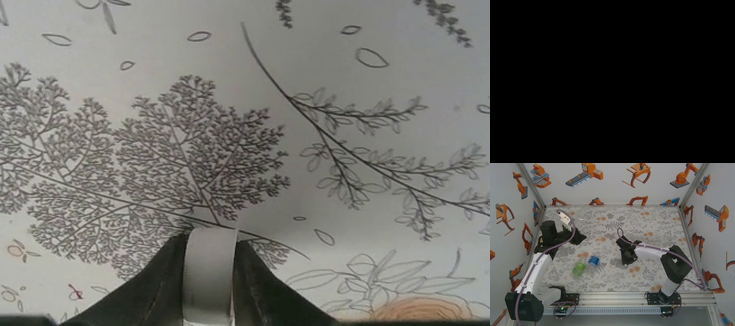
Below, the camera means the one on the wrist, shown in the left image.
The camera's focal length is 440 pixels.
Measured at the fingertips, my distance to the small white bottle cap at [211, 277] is 1.4 centimeters.
